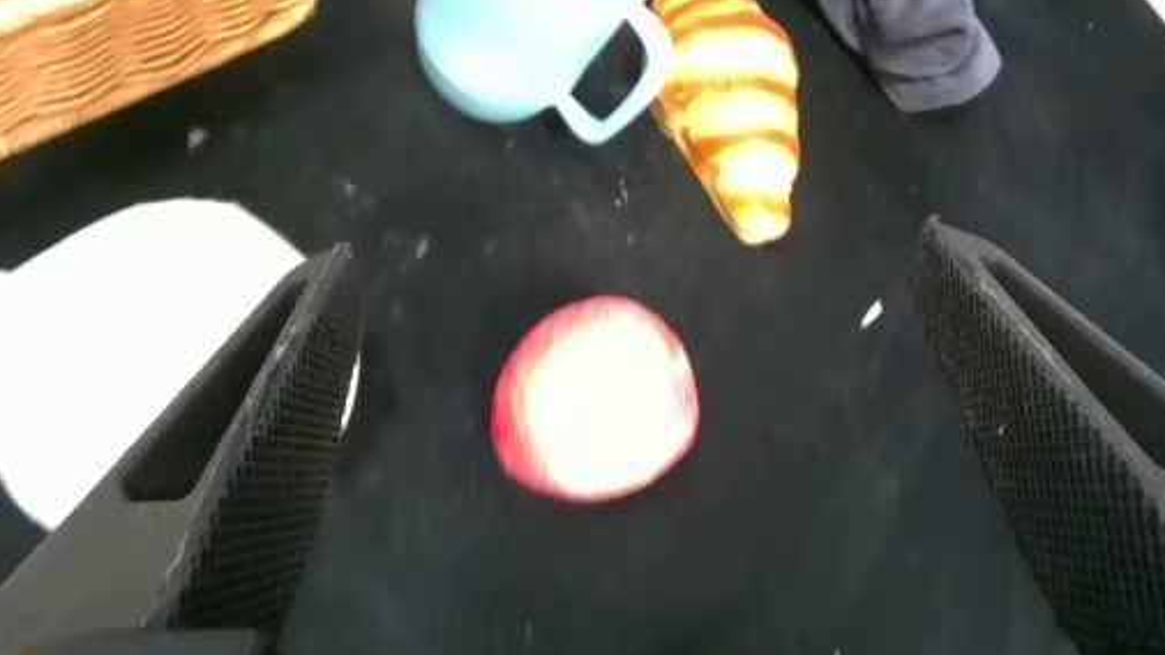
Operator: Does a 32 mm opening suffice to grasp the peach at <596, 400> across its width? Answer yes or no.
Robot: no
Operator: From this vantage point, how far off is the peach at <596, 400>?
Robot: 234 mm
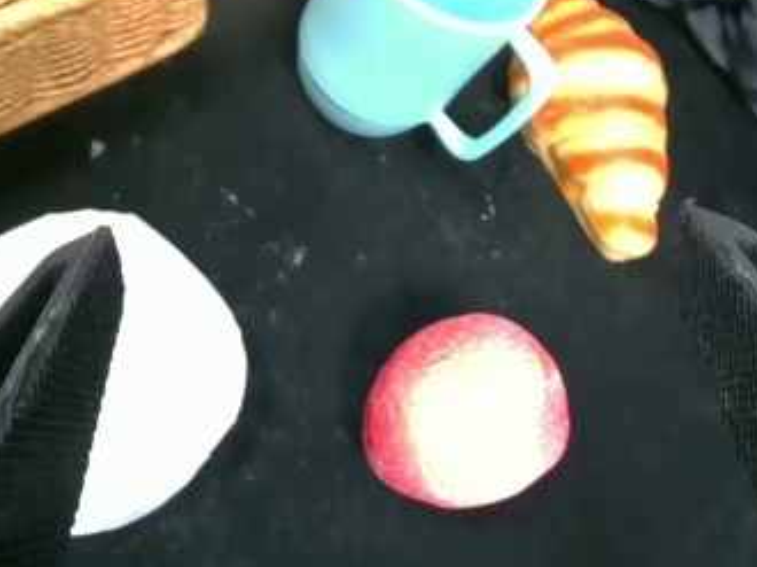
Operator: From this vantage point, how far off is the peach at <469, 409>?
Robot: 241 mm
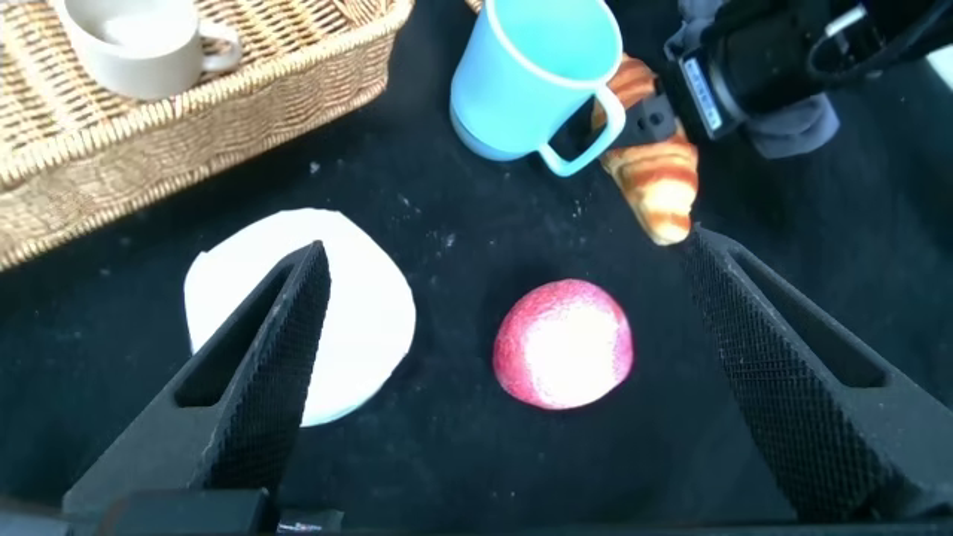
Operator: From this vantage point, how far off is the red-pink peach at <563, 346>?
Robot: 233 mm
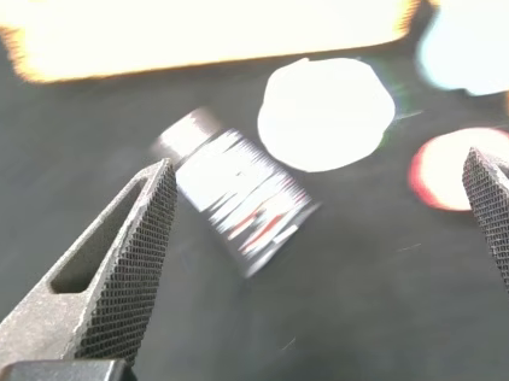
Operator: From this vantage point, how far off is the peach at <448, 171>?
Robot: 325 mm
